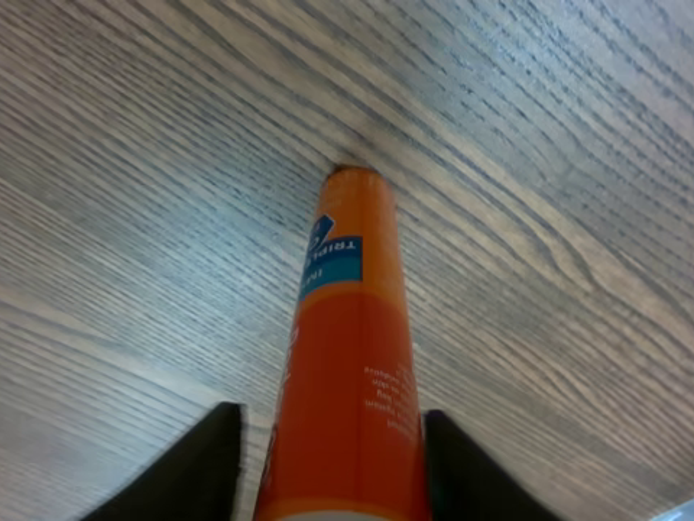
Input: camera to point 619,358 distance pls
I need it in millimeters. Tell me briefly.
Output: Relative to the camera, point 619,358 sits at a depth of 203 millimeters.
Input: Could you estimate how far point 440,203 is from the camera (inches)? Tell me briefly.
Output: The distance between the lens and point 440,203 is 6.7 inches.
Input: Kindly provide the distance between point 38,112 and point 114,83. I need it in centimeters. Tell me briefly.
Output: Measured in 3D, the distance from point 38,112 to point 114,83 is 3.2 centimeters.
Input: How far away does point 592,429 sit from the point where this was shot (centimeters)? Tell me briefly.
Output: The camera is separated from point 592,429 by 22.7 centimeters.
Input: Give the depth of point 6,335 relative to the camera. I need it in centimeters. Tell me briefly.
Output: The estimated depth of point 6,335 from the camera is 21.2 centimeters.
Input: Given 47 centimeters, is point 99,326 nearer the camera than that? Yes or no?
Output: Yes.
